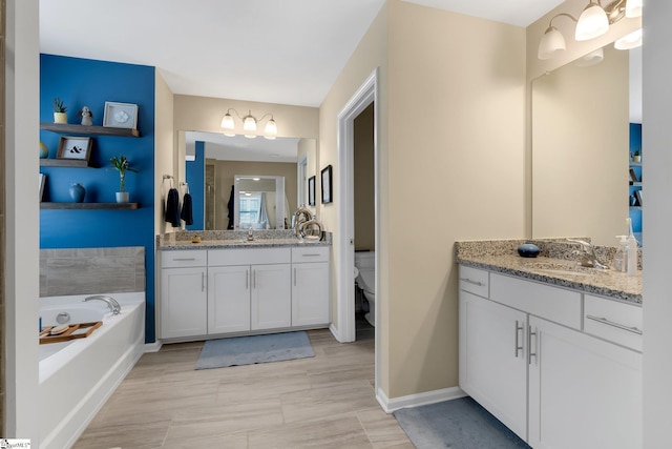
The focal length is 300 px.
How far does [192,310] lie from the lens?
2812mm

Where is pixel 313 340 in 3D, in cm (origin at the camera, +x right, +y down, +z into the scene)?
(-21, 110, 288)

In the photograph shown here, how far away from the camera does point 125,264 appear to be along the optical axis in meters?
2.61

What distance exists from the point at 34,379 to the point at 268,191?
9.74 feet

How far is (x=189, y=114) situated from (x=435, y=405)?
3.44 meters

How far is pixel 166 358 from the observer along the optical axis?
8.38 ft

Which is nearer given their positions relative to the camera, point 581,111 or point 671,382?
point 671,382

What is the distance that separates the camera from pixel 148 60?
2.54m

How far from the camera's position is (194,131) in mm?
3271

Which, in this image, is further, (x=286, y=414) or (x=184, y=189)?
(x=184, y=189)

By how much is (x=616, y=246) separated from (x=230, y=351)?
2.81m

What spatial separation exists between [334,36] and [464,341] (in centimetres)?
225

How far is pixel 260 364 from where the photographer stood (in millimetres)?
2416

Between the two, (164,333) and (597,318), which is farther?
(164,333)

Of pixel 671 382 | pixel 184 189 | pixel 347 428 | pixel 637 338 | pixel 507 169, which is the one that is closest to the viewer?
pixel 671 382

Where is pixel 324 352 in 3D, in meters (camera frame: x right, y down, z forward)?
(-0.09, 1.10, 2.61)

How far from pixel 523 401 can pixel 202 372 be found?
6.93 ft

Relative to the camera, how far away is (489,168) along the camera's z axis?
200 cm

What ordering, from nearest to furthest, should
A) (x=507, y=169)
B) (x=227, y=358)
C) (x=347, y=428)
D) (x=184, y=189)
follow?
1. (x=347, y=428)
2. (x=507, y=169)
3. (x=227, y=358)
4. (x=184, y=189)

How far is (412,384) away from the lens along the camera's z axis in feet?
6.09

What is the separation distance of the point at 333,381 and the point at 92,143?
2.72 metres

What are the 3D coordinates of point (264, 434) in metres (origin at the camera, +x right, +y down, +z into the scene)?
(-0.38, 1.12, 1.62)

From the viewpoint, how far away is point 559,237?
1984 millimetres
